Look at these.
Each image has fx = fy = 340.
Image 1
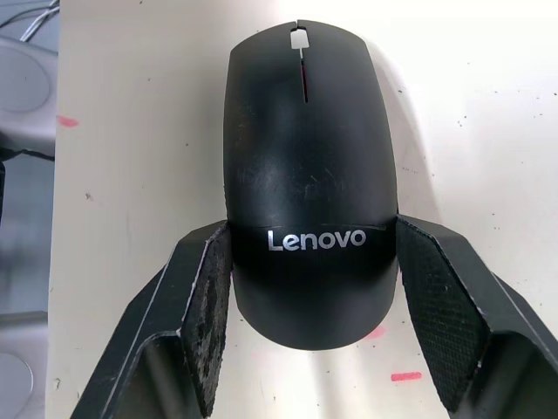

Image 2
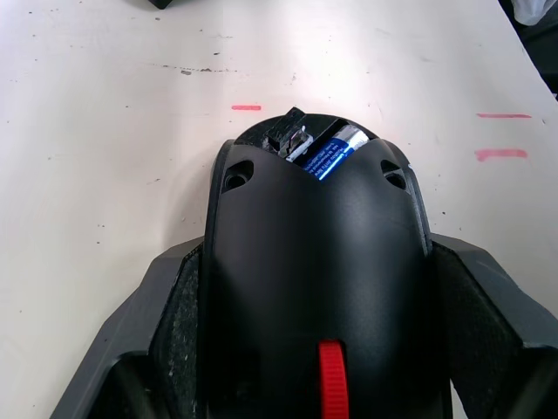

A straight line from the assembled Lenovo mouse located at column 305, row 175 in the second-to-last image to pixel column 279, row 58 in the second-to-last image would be 4 cm long.
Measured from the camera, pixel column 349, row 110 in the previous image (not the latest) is 10 cm away.
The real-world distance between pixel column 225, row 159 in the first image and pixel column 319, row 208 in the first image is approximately 4 cm.
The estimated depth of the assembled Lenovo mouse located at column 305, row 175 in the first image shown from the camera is 9 cm.
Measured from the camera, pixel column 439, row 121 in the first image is 15 cm away.
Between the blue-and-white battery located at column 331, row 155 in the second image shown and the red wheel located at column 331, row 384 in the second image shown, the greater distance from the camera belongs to the blue-and-white battery.
